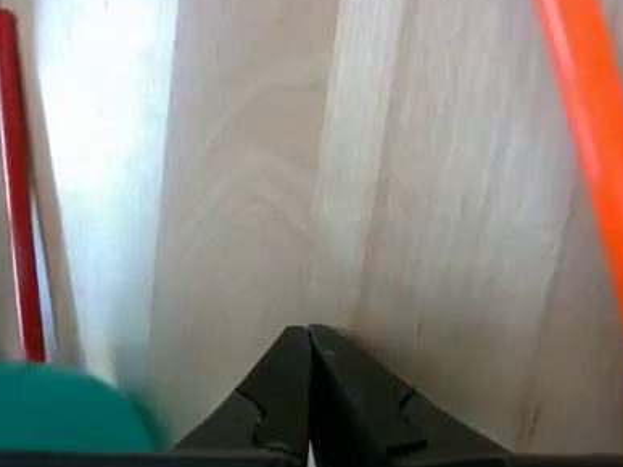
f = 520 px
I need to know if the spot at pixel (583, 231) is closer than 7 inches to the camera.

yes

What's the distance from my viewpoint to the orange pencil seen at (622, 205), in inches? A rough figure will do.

approx. 3 inches

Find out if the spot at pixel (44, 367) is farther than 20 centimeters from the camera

no

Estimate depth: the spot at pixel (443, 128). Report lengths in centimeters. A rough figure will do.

approx. 8 centimeters

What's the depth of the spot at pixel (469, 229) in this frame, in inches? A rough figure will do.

approx. 3 inches

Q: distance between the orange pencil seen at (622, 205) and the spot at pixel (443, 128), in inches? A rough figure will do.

approx. 1 inch

